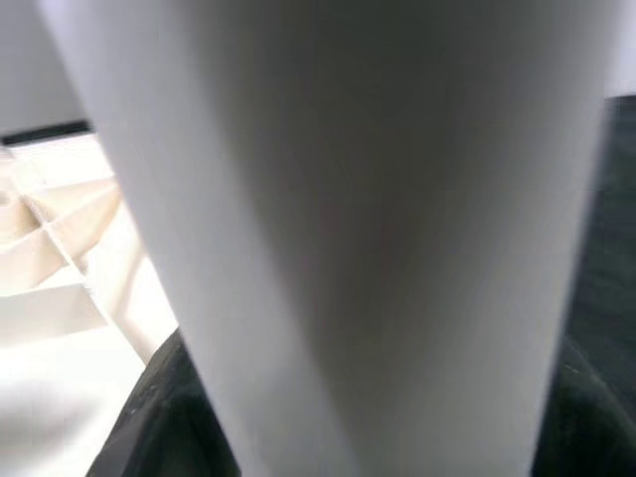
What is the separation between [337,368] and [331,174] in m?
0.025

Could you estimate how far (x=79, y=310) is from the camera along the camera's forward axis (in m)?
0.210

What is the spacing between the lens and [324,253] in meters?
0.044

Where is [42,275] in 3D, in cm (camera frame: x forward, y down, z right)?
(25.3, 2.7, -17.8)

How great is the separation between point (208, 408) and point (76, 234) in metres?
0.260

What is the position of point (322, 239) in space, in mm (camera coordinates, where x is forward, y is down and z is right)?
(43, 1, 0)

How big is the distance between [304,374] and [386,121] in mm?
33

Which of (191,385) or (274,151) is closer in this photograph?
(274,151)

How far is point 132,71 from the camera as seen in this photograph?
4.4cm

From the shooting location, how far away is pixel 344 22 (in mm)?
37

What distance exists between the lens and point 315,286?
46 millimetres

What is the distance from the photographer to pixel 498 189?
4.4 cm

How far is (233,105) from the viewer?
4.0 cm

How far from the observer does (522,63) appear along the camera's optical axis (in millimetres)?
39

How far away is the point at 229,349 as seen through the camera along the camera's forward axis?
0.056 meters

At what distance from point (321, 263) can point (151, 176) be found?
0.081ft

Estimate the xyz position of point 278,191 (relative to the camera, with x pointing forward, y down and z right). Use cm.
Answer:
(4.3, -0.5, -0.4)

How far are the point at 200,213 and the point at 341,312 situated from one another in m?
0.020

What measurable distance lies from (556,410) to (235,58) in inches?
2.50

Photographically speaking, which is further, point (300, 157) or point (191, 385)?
point (191, 385)
